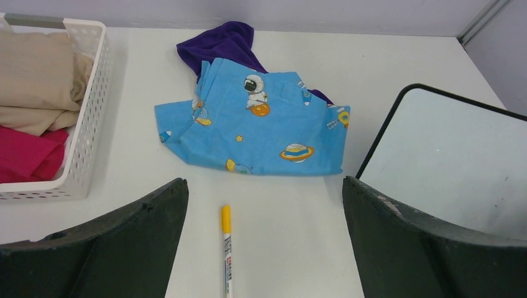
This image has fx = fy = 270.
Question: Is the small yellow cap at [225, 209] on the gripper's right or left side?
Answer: Left, as far as I can tell.

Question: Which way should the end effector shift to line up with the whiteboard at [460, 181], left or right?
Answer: I'd say right.

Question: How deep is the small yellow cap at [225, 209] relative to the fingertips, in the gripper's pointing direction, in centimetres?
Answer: About 10.6cm, forward only.

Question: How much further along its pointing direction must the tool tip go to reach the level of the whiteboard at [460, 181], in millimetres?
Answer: Looks like 115mm.

